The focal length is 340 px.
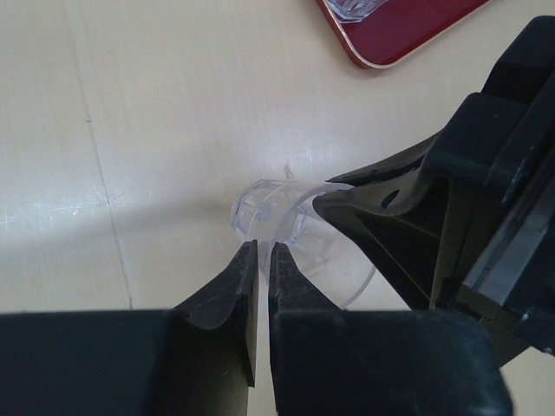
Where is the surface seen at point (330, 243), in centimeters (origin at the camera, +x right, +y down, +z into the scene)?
(3.3, 2.0, 22.1)

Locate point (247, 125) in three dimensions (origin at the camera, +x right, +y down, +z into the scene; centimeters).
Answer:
(-2.5, -6.9, 26.8)

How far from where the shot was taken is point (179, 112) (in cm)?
25.5

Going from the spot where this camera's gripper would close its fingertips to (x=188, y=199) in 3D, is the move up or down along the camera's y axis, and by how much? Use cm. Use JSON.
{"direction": "up", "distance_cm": 2.6}

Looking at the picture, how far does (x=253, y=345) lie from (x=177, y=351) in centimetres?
6.6

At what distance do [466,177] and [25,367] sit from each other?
2.85 inches

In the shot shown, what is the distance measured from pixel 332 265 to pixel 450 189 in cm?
16.1

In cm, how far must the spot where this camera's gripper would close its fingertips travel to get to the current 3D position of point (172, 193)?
13.4

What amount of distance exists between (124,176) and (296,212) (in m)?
0.135

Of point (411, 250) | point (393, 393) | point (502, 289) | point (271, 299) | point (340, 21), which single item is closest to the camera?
point (393, 393)

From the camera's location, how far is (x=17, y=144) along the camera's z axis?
0.754 feet

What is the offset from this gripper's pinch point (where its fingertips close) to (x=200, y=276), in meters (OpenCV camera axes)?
(-0.055, 0.033, 0.113)

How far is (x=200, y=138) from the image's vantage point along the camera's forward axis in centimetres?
25.9

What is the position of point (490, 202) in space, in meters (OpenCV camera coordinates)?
(0.041, -0.002, 0.065)

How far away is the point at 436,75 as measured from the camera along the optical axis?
0.308 m

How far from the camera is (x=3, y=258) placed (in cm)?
23.0

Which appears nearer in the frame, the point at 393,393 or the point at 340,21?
the point at 393,393

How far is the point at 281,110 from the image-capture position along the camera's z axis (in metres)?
0.274

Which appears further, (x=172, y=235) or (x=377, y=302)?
(x=377, y=302)

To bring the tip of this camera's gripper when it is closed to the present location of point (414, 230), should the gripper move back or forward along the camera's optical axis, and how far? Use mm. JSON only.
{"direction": "back", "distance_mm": 22}

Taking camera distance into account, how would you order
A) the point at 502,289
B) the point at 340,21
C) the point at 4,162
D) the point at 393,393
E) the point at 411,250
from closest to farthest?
1. the point at 393,393
2. the point at 502,289
3. the point at 411,250
4. the point at 4,162
5. the point at 340,21

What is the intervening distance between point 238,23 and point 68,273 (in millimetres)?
226

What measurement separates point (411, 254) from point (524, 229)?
0.071m

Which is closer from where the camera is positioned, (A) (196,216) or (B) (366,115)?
(A) (196,216)

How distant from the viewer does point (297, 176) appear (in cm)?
27.9

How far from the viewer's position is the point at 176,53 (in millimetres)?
253

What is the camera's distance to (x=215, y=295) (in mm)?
88
